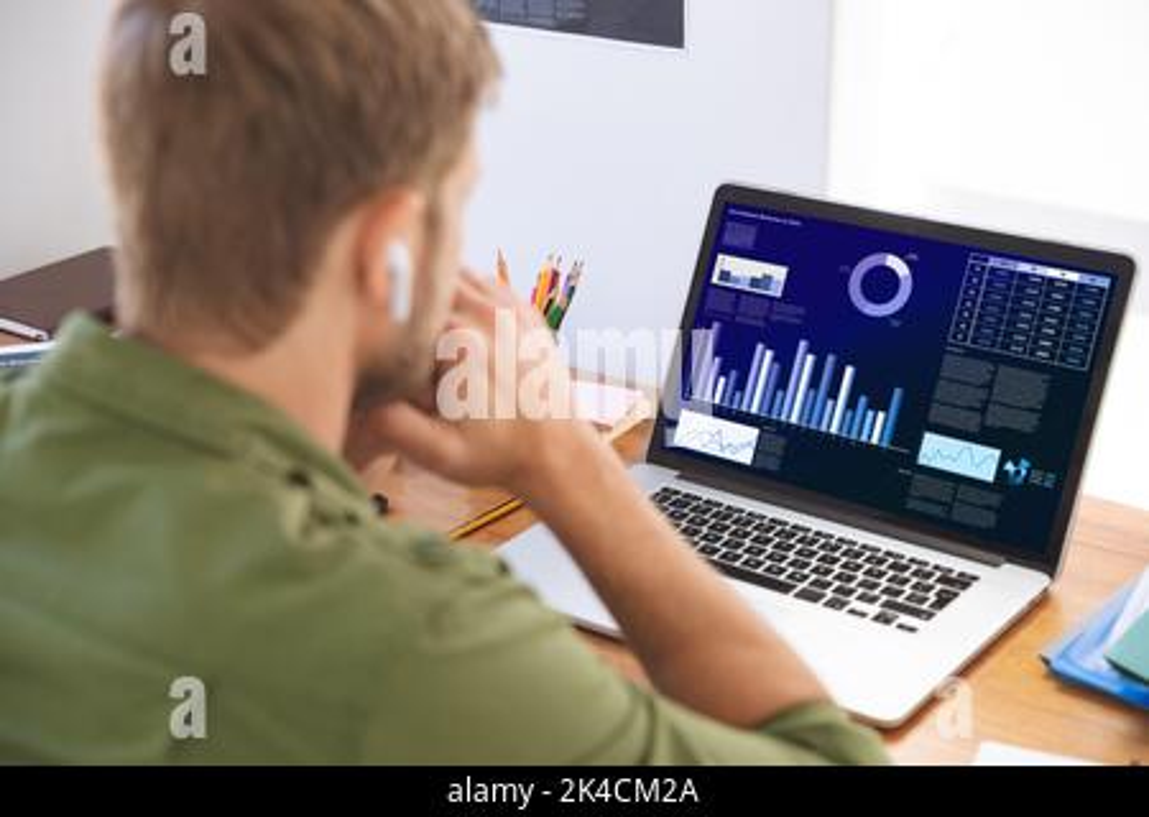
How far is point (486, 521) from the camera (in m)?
1.72
